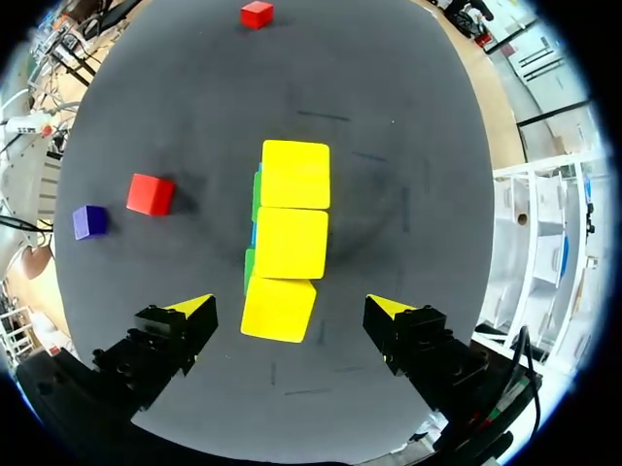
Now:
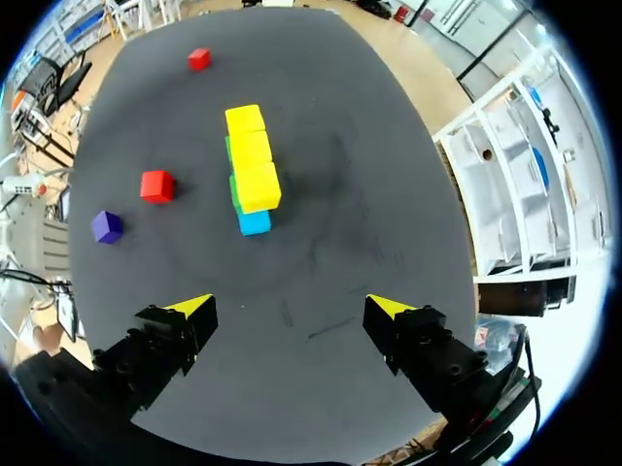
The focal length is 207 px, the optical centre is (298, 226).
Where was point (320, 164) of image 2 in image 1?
[370, 224]
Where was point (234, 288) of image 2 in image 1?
[223, 338]
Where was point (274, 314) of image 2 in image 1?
[259, 369]
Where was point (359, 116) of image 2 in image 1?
[435, 165]
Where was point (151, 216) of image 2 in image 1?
[141, 225]
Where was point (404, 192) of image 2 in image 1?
[443, 278]
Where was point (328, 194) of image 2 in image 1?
[364, 267]
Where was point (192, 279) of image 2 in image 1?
hidden
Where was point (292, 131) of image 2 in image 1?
[350, 163]
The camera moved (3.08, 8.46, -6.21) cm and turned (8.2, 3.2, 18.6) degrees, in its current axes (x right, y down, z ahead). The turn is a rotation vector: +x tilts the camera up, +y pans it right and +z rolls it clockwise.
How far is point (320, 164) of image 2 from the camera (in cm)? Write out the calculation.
In image 1: (370, 224)
Lens distortion: small
Corrected for the turn = (370, 224) rotated by (-8.2, -3.2, -18.6) degrees = (358, 232)
Shift in y = 232 − 164 = 68 px
Pixels from centre = 232 − 226 = 6 px
Depth = (focal length × move down − pixels from centre × move ahead) / shift = (207 × 8.46 − 6 × (-6.21)) / 68 = (1751.22 − (-37.26)) / 68 = 1788.48 / 68 = 26.3 cm
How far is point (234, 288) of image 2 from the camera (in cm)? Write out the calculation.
In image 1: (223, 338)
Lens distortion: too large to triangulate
Depth by eye ≈ 21.2 cm
